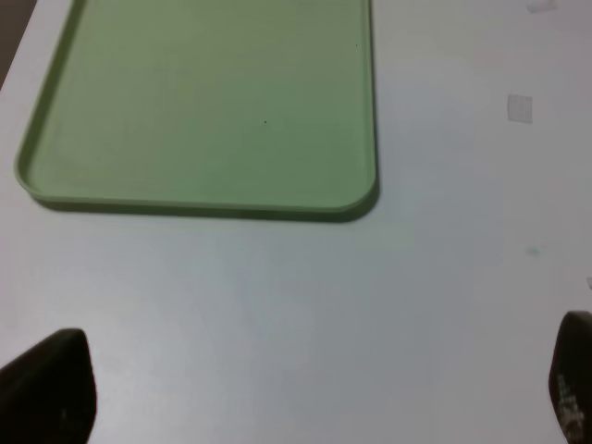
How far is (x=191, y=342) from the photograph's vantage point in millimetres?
363

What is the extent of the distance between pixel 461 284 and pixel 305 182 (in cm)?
13.4

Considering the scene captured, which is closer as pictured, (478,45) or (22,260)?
(22,260)

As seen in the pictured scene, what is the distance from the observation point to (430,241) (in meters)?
0.405

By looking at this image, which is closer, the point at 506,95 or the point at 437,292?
the point at 437,292

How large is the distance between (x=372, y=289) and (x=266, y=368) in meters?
0.089

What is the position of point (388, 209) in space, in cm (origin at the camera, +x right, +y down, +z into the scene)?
(7.0, -0.7, 41.8)

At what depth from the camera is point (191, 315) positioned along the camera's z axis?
14.67 inches

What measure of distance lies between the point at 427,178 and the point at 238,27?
224mm

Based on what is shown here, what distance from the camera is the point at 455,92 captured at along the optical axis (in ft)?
1.576

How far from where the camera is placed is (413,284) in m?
0.387

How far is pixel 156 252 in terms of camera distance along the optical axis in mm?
396

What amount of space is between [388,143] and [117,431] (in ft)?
0.927

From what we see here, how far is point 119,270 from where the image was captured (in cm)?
38.8

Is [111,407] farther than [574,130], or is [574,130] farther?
[574,130]

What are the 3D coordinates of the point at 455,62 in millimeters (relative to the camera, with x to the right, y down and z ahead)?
(141, -138, 499)

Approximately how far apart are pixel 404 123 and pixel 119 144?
0.228m

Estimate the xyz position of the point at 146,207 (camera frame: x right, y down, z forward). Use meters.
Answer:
(-0.109, -0.008, 0.414)

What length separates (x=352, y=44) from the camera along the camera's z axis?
505mm

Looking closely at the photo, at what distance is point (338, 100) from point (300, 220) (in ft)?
0.395

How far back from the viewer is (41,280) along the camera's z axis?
384mm
